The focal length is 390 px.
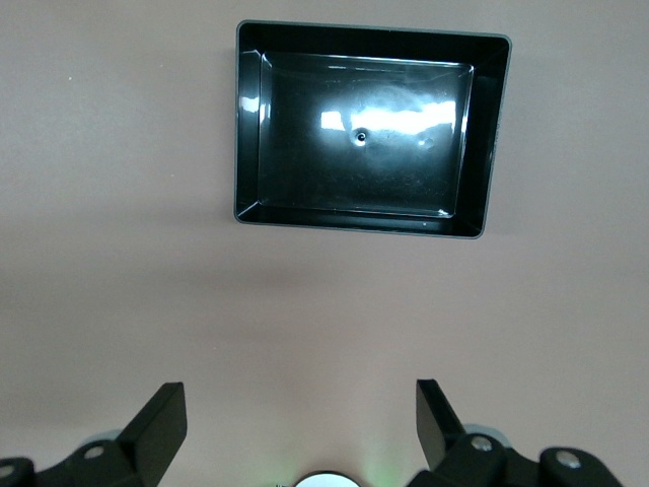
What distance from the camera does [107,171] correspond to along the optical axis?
0.602 meters

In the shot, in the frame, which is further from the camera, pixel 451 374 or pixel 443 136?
pixel 451 374

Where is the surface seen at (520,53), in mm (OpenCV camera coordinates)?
(266, -264, 535)

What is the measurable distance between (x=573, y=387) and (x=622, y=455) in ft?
0.526

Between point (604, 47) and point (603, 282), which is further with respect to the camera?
point (603, 282)

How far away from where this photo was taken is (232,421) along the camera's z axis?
0.694 meters

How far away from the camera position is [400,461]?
0.695 m

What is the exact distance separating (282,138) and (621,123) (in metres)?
0.482

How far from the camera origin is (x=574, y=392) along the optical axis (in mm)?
647

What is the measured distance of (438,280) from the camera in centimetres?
61.6

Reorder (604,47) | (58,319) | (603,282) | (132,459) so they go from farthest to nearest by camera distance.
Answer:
(58,319) → (603,282) → (604,47) → (132,459)

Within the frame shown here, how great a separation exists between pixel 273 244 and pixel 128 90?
31.0 cm

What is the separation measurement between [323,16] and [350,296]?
410 millimetres

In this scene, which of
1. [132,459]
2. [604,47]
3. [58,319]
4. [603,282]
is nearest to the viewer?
[132,459]

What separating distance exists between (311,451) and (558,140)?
649mm

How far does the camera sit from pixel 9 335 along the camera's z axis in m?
0.677

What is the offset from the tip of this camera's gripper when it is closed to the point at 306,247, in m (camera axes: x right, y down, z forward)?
(-0.021, -0.057, 0.451)

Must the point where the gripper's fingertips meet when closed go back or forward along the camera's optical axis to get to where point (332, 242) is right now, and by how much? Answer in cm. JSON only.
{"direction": "forward", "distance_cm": 44.8}

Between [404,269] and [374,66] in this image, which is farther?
[404,269]

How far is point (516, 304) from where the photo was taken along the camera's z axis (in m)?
0.618

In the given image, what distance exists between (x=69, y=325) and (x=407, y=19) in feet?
2.365

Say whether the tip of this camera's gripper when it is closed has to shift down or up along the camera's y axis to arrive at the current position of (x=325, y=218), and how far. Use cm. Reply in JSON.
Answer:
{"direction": "up", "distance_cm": 9.9}

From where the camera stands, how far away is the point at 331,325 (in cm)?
64.2

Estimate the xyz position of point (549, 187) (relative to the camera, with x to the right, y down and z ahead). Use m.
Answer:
(0.327, -0.085, 0.574)

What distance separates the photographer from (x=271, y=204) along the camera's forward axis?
0.604 metres

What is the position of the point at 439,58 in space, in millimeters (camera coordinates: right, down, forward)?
(154, -255, 533)

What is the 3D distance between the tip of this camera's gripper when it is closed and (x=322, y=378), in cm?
52.8
